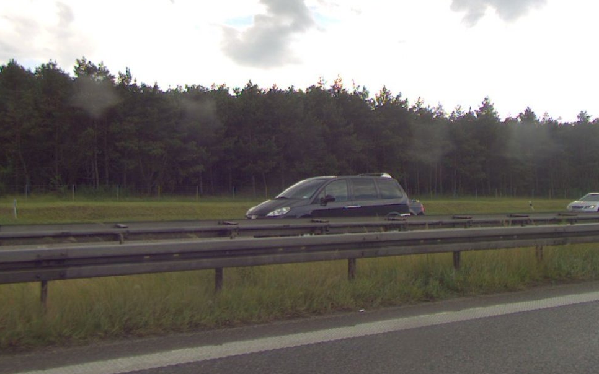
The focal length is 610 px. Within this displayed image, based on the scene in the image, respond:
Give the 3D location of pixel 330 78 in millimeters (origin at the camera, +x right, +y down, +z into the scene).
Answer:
(3527, -12251, 71666)

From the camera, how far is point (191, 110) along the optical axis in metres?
56.6

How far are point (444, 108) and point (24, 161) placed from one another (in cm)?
5124

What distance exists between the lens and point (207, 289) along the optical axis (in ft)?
22.1

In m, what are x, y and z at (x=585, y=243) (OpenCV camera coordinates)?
(5.22, 1.00, 11.93)

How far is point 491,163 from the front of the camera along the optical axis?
271 ft

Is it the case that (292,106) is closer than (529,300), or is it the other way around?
(529,300)

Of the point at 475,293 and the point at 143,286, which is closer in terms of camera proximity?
the point at 143,286

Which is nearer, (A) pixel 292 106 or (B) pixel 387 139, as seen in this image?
(A) pixel 292 106

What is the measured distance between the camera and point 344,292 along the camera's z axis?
7.23 meters

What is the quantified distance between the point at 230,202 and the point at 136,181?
69.2 ft

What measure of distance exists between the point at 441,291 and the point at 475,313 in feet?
3.45

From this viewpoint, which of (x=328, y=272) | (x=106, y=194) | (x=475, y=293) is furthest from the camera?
(x=106, y=194)

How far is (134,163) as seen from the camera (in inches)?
2191

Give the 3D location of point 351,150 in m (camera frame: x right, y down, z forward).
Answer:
(5.28, -3.74, 64.96)

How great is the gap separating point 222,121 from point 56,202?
22413mm

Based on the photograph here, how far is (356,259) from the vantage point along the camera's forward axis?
8.70 meters

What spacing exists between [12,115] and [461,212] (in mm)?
46310

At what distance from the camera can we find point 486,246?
408 inches

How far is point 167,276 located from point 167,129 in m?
48.8

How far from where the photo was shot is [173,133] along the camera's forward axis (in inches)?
2097

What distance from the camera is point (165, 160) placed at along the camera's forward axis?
2088 inches

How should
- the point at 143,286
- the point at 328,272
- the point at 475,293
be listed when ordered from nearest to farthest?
the point at 143,286 → the point at 328,272 → the point at 475,293
